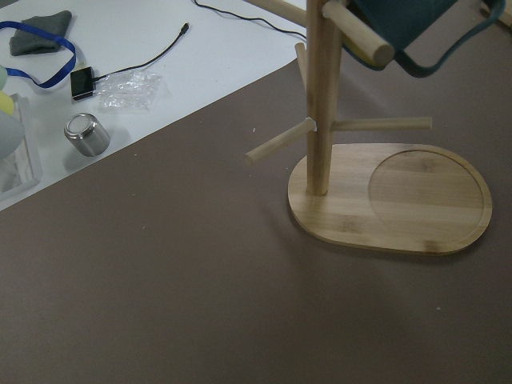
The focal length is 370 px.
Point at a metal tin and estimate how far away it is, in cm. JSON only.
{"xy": [86, 134], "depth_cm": 59.6}
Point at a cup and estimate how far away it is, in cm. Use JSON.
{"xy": [400, 24], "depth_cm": 23.6}
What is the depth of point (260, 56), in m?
0.711
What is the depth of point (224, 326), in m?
0.377
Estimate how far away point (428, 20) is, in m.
0.244
